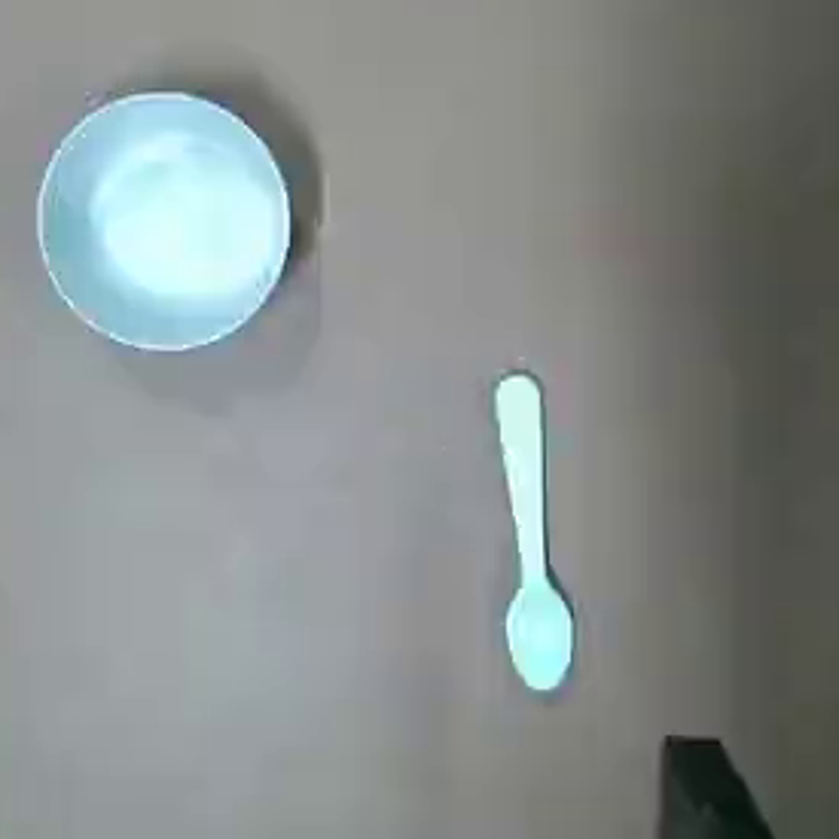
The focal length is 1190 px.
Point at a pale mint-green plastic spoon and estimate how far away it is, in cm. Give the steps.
Pixel: (538, 614)
Endpoints: (526, 372), (543, 689)
Size in the image = sqrt((543 - 526)**2 + (689 - 372)**2) = 317 px
Physical size ~ 16.3 cm
Depth = focal length * physical size / size in the image = 1190 * 16.3 / 317 = 61.2 cm
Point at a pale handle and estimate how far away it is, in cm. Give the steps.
Pixel: (517, 401)
Endpoints: (516, 373), (531, 577)
Size in the image = sqrt((531 - 516)**2 + (577 - 373)**2) = 205 px
Physical size ~ 10.4 cm
Depth = focal length * physical size / size in the image = 1190 * 10.4 / 205 = 60.4 cm
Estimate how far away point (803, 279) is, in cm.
58.1
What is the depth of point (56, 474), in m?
0.616
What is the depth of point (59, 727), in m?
0.629
